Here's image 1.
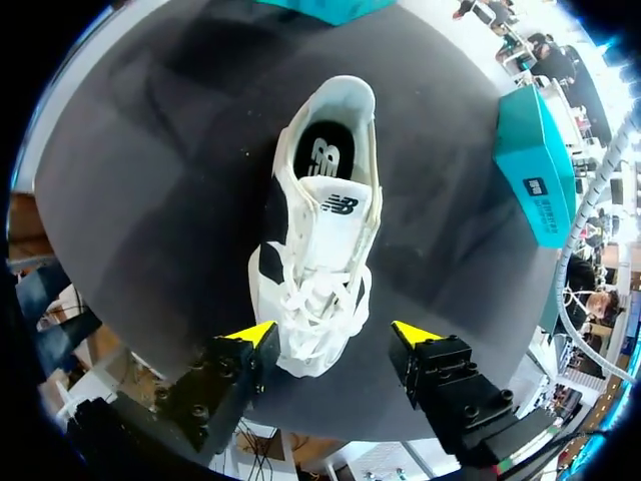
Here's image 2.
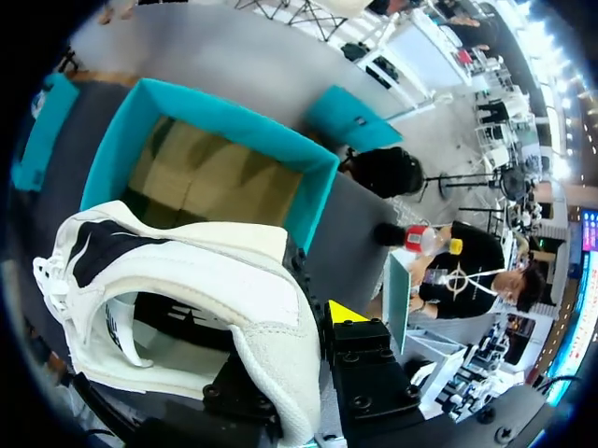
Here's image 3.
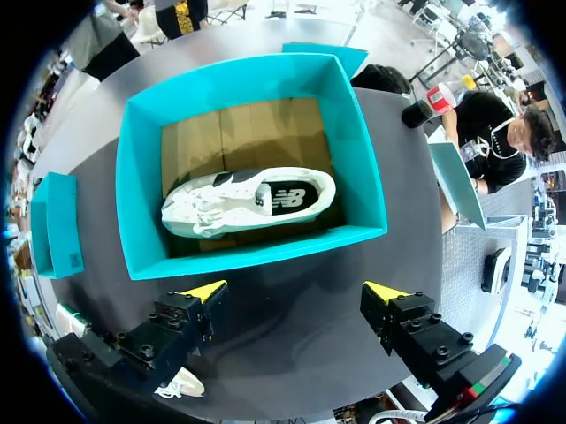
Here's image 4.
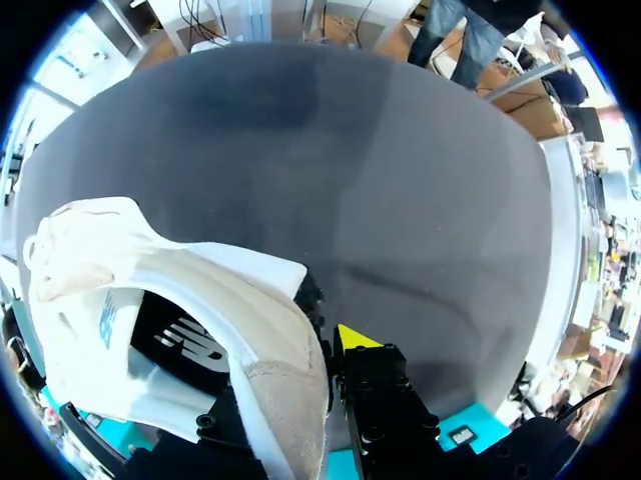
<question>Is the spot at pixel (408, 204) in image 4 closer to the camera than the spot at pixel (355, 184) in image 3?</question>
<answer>yes</answer>
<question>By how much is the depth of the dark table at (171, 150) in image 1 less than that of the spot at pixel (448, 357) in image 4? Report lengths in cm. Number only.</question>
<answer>6.5</answer>
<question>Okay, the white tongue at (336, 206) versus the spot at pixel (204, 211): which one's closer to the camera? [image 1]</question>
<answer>white tongue at (336, 206)</answer>
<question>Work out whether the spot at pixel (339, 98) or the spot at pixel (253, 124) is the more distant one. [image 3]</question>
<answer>spot at pixel (253, 124)</answer>
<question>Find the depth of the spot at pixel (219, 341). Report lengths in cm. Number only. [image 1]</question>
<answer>7.7</answer>
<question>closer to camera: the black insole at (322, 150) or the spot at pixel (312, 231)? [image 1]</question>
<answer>spot at pixel (312, 231)</answer>
